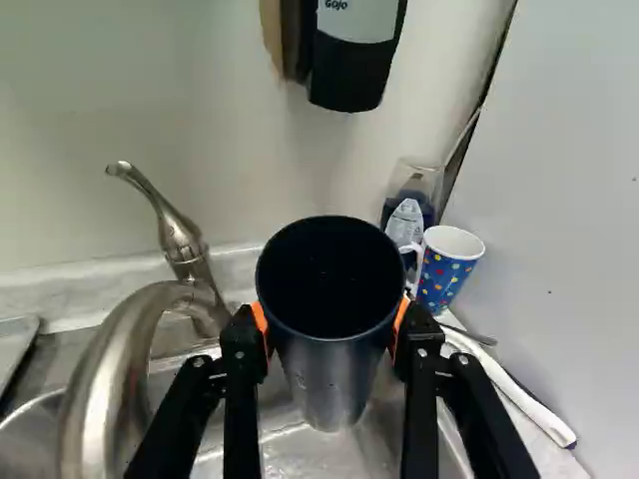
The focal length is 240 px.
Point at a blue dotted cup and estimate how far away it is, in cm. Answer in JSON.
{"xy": [449, 251], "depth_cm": 35.4}
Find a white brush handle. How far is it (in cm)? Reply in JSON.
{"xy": [544, 418], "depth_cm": 28.2}
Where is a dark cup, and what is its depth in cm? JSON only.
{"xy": [329, 274], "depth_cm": 16.2}
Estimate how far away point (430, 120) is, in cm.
38.8
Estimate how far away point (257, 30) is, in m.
0.268
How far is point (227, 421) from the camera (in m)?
0.092
